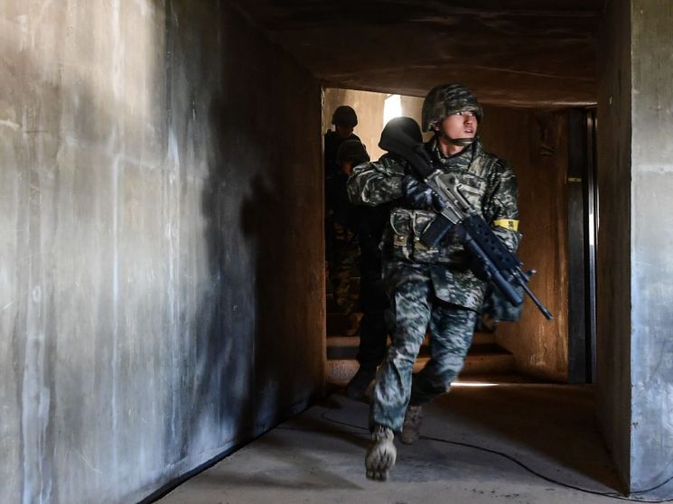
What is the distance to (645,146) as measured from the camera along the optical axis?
2992mm

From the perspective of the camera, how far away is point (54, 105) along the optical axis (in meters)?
2.38

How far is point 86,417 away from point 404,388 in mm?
1457

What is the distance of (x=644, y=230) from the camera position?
3.00 meters

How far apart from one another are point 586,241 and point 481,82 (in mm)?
1857

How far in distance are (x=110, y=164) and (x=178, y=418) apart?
4.06 ft

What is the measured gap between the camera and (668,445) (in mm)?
2951

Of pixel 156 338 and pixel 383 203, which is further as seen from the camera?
pixel 383 203

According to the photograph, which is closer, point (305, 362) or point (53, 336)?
point (53, 336)

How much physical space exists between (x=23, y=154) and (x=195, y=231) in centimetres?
130

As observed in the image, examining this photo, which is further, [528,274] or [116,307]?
[528,274]

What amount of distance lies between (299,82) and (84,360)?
3.22 meters

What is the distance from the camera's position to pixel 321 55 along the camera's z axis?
5.15 metres

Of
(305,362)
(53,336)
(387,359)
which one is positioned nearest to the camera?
(53,336)

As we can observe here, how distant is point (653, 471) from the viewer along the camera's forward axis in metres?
2.97

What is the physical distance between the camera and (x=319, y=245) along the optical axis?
574cm

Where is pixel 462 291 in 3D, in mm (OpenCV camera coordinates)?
(629, 197, 3660)

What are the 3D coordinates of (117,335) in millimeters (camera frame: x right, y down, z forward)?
(-834, 319, 2789)

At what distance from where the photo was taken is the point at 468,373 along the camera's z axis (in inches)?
303

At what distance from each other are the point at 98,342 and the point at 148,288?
43 centimetres

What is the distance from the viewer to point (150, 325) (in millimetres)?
3051

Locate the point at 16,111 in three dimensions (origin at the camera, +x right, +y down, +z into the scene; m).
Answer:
(-0.96, -0.42, 2.20)

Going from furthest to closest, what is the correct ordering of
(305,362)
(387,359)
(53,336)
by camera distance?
(305,362) → (387,359) → (53,336)
